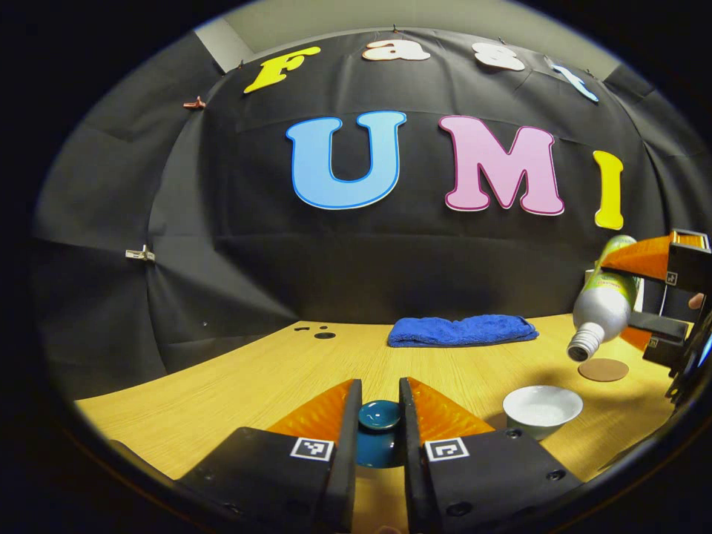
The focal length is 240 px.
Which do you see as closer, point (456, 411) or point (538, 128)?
point (456, 411)

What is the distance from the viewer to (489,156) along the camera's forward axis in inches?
19.73

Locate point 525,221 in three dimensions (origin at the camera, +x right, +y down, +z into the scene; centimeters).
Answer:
(46.6, -14.8, 51.9)

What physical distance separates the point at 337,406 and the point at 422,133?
0.690m

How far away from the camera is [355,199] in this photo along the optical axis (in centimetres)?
59.6

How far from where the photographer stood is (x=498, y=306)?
23.02 inches

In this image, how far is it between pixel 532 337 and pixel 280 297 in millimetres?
725

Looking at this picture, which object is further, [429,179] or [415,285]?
[415,285]

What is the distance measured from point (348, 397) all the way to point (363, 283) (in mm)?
554

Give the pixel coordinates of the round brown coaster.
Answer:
(603, 369)

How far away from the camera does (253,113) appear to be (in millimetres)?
594

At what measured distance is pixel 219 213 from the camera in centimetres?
66.4

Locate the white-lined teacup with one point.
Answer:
(543, 406)

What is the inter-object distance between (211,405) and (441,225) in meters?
0.650

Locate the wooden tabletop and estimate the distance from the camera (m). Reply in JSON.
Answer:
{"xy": [219, 386], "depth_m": 0.286}

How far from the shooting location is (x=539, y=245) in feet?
1.710

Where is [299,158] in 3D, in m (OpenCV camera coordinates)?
(-0.169, -0.349, 0.593)

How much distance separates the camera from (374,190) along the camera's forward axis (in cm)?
58.3

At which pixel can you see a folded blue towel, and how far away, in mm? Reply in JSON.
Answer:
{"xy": [462, 331], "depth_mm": 525}

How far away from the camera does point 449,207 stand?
562mm

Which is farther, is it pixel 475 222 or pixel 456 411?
pixel 475 222
